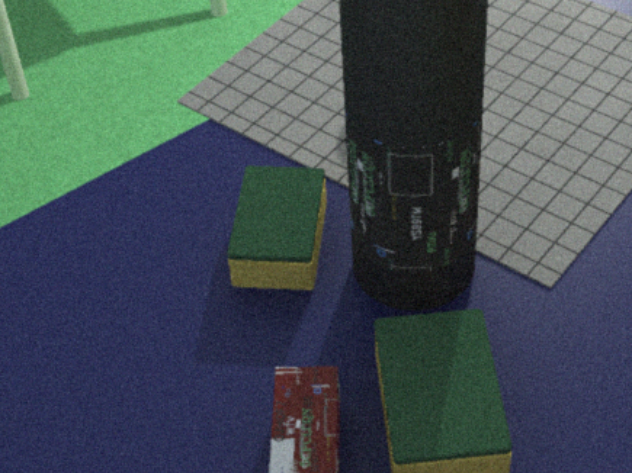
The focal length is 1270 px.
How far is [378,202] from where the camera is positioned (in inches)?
32.13

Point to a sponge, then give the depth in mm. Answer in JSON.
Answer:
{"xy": [278, 228], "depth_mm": 899}

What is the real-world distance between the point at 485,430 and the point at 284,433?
4.83 inches

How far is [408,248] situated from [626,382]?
0.169 m

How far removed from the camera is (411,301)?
0.876 m

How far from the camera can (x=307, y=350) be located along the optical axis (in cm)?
86.8

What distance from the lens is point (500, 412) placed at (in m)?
0.780

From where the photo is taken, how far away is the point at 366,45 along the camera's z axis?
28.63 inches

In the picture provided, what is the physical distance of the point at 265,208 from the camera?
91.3 centimetres

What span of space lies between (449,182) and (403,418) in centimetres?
15.0

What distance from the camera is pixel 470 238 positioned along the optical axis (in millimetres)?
859

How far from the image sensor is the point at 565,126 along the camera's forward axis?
1.004 meters

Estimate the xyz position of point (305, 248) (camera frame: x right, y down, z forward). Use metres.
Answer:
(-0.007, 0.009, 0.884)

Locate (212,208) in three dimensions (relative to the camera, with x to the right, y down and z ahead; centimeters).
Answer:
(-7.8, -2.2, 96.6)

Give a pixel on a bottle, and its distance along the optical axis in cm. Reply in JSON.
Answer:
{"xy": [413, 103], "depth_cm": 74.5}
